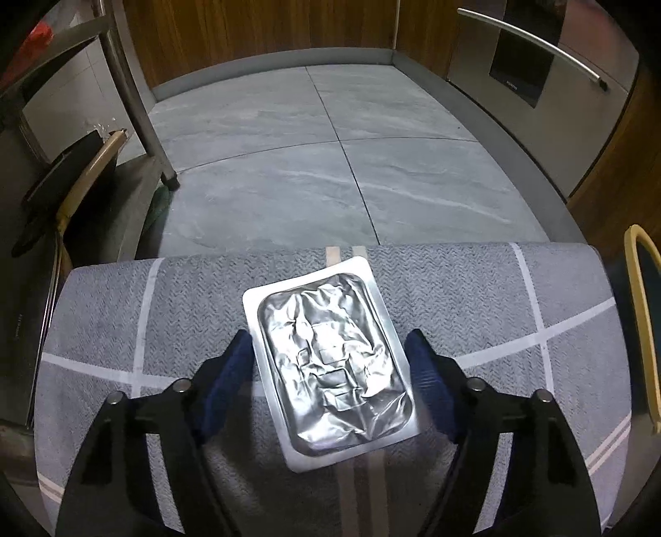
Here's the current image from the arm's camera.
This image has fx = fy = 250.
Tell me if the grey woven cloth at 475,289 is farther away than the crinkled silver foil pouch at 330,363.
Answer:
Yep
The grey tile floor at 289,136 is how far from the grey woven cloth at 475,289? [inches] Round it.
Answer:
24 in
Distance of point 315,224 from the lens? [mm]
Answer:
453 mm
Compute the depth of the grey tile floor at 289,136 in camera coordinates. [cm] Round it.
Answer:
60 cm
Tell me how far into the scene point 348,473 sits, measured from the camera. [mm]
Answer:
92 mm
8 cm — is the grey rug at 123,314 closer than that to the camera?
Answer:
Nope
